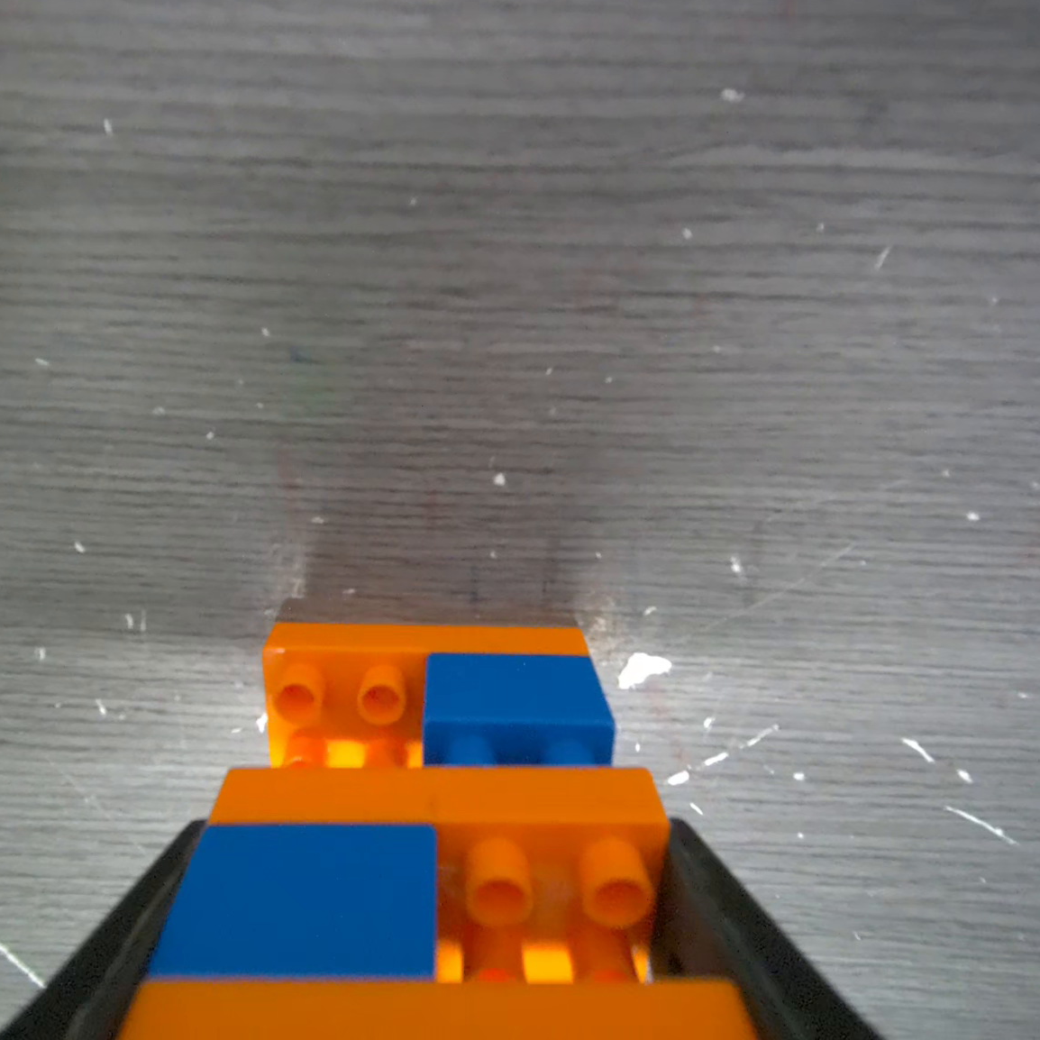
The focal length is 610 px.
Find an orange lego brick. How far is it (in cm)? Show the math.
Location: (350, 1004)
Edges: (130, 1009), (745, 1009)
Size in the image = 745 - 130 = 615 px
Real size ≈ 6.3 cm
Depth = focal length · real size / size in the image = 610 · 6.3 / 615 = 6.2 cm
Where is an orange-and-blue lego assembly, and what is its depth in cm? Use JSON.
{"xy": [362, 933], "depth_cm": 7.0}
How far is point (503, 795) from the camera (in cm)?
8.8
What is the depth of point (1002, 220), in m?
0.098
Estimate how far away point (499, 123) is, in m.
0.096
